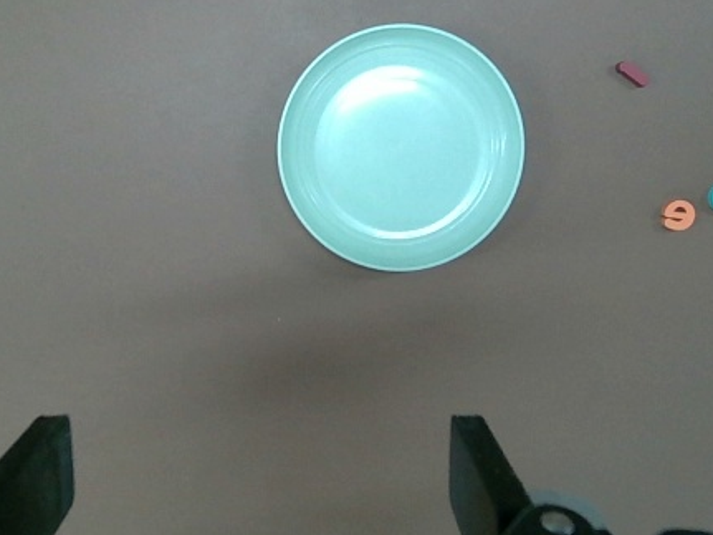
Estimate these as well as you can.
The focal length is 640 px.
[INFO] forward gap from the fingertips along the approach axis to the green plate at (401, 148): 37.3 centimeters
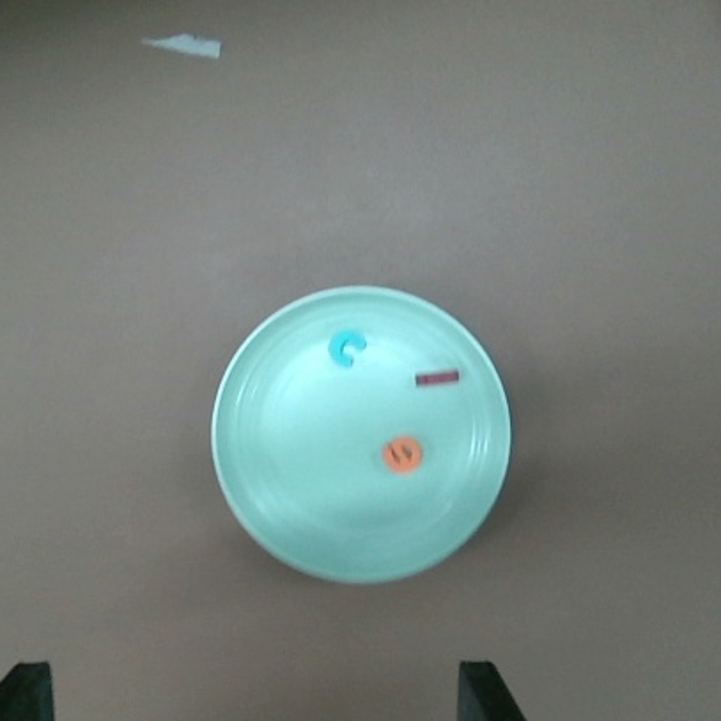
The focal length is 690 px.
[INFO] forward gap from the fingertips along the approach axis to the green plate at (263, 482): 31.5 centimeters
